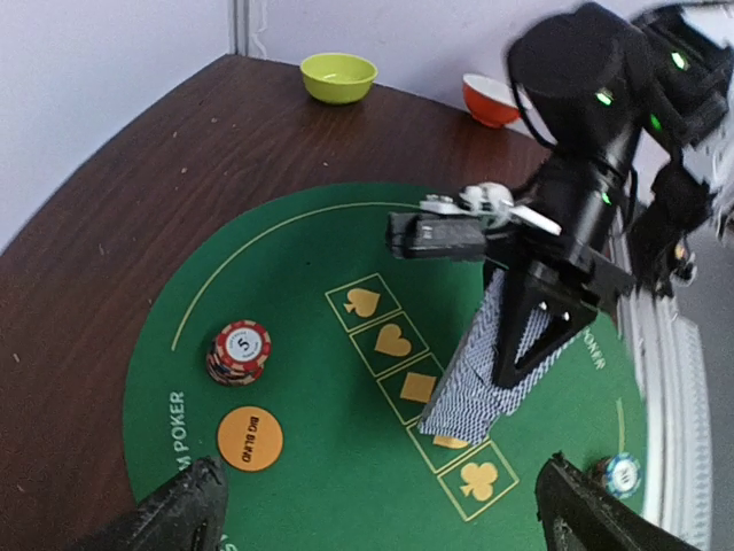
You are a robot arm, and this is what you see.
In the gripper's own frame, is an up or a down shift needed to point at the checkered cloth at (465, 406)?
down
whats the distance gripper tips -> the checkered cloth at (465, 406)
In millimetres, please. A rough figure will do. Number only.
158
